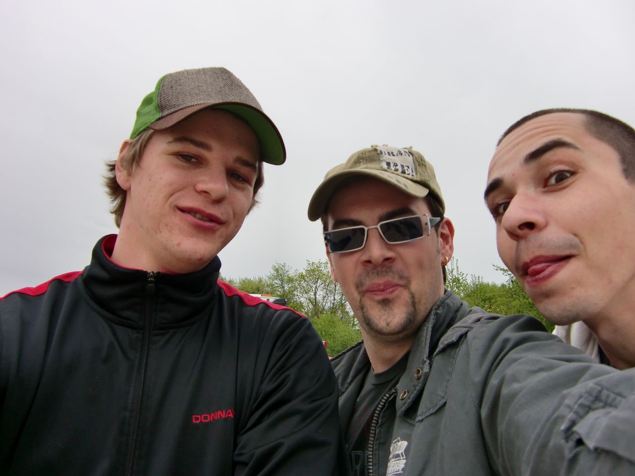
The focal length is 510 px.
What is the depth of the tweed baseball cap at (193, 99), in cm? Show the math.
Endpoints: (133, 124), (286, 151)
Real span: about 20.6 cm
Span in the image = sqrt((286 - 133)^2 + (151 - 124)^2) = 155 px
Depth = focal length * real span / span in the image = 510 * 20.6 / 155 = 67.8 cm
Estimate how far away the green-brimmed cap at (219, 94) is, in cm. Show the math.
Endpoints: (132, 126), (286, 154)
Real span: about 20.7 cm
Span in the image = sqrt((286 - 132)^2 + (154 - 126)^2) = 157 px
Depth = focal length * real span / span in the image = 510 * 20.7 / 157 = 67.2 cm
